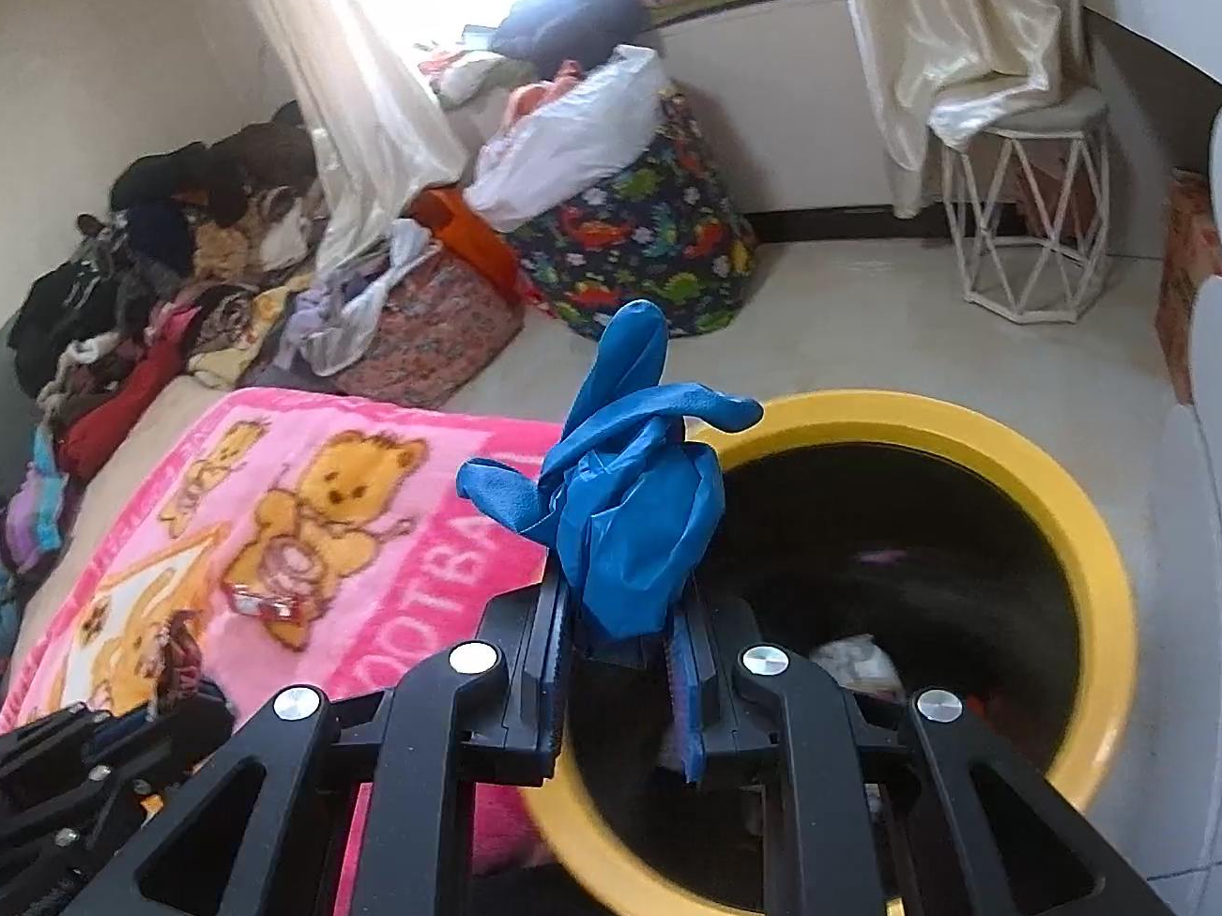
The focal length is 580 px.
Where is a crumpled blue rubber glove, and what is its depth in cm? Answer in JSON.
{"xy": [626, 485], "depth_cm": 10.5}
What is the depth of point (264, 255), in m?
1.537
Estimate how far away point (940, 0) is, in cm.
76.0
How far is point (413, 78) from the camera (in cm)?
145.7
